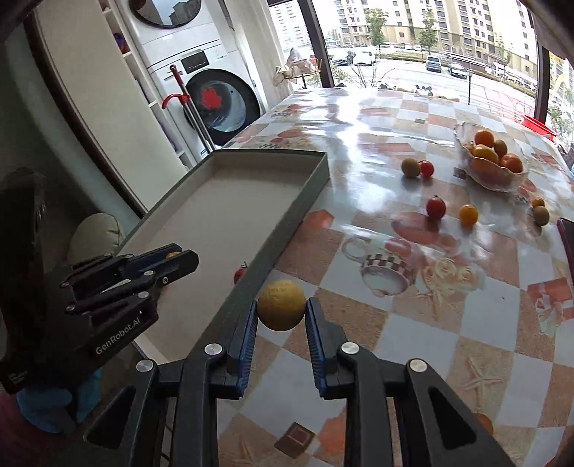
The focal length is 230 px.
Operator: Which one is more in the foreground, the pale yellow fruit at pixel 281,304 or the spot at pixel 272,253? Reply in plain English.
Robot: Going with the pale yellow fruit at pixel 281,304.
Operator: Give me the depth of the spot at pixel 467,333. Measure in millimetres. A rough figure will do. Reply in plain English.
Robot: Somewhere near 130 millimetres.
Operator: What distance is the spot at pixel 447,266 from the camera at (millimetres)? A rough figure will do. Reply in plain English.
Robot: That's 173 millimetres.
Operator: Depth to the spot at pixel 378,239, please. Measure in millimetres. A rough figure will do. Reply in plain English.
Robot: Close to 214 millimetres.
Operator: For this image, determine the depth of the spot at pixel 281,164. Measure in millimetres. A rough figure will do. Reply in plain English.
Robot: Approximately 317 millimetres.
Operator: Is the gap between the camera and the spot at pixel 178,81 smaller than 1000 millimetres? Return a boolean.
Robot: True
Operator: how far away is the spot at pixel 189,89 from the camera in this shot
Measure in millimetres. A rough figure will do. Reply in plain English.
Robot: Looks like 978 millimetres.
